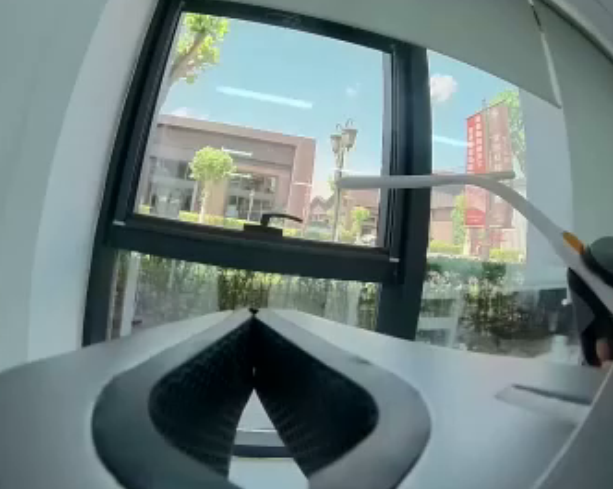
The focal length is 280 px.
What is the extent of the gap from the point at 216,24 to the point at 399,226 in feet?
2.85

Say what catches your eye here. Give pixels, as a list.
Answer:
- squeegee (469,179)

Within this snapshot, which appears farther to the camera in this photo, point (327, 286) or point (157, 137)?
point (327, 286)

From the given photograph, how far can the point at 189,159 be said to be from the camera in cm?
72.5

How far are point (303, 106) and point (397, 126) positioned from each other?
0.31 metres

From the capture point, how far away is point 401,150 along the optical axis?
83.2cm

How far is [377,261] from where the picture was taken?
83.6 cm

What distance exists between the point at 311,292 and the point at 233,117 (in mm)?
579

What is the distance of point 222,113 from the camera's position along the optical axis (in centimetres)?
73.7

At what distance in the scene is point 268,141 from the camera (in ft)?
2.58

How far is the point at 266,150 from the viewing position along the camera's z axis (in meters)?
0.79

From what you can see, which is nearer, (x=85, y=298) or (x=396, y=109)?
(x=85, y=298)

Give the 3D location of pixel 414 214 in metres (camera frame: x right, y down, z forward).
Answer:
(0.319, -0.078, 0.824)

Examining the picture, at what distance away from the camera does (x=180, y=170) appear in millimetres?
721

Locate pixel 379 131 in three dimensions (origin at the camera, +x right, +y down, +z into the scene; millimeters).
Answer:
(253, -364, 884)

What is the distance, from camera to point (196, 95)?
0.71m

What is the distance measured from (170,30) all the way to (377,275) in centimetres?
97.4
